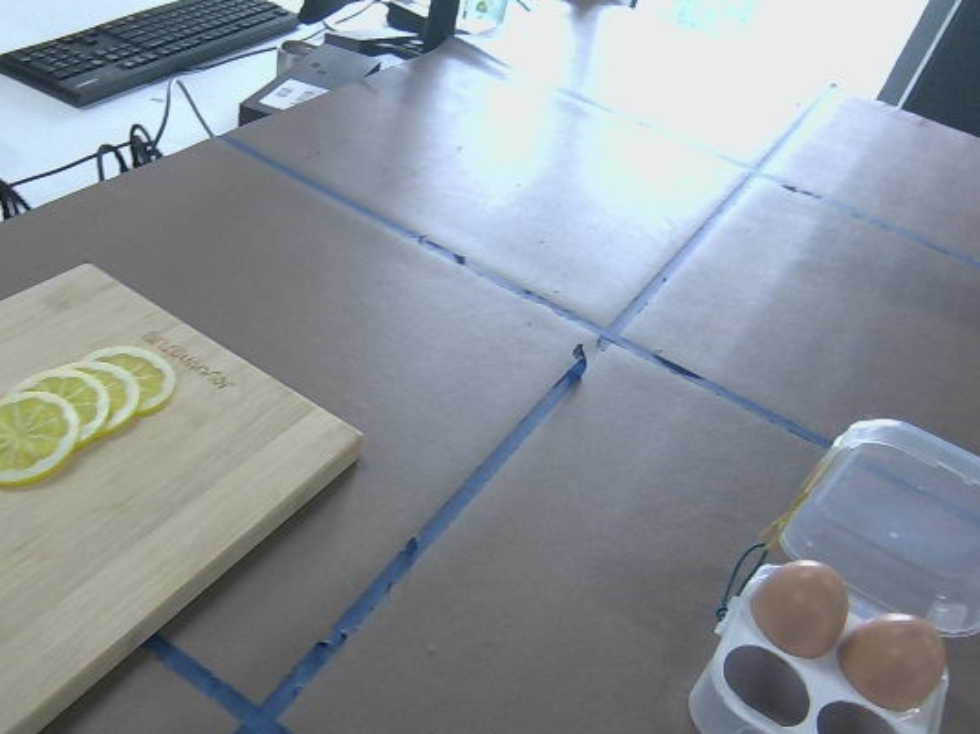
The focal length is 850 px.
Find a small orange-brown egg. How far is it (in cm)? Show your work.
Pixel: (894, 652)
Edges: (860, 693), (930, 623)
Apparent size = sqrt((930 - 860)^2 + (693 - 623)^2) = 99 px
Physical size ≈ 4.8 cm
Depth = focal length * physical size / apparent size = 850 * 4.8 / 99 = 41.2 cm
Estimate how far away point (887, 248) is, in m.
0.838
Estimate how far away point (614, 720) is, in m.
0.405
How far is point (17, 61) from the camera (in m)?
1.025
